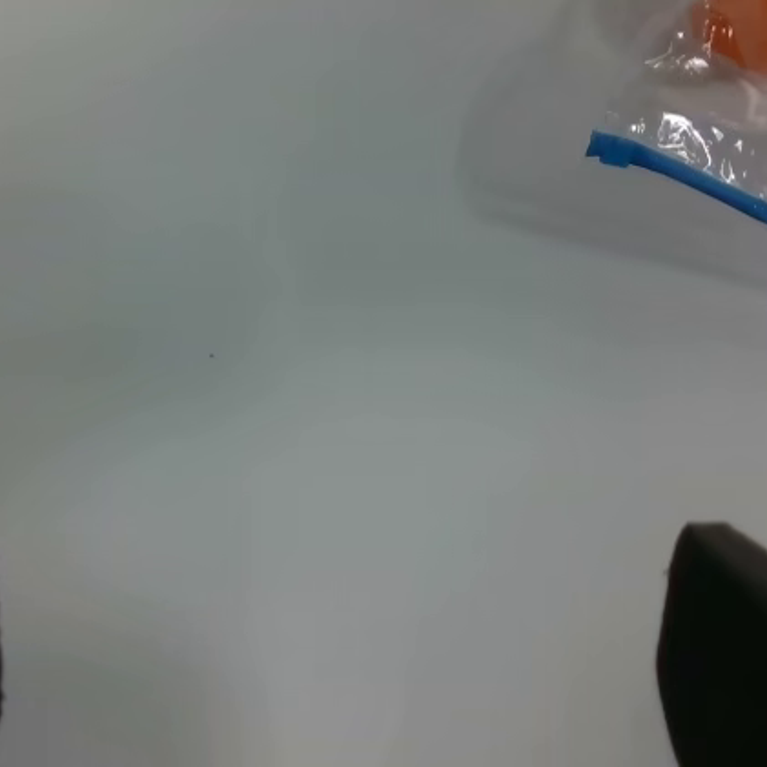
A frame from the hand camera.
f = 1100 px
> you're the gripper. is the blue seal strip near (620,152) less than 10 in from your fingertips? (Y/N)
N
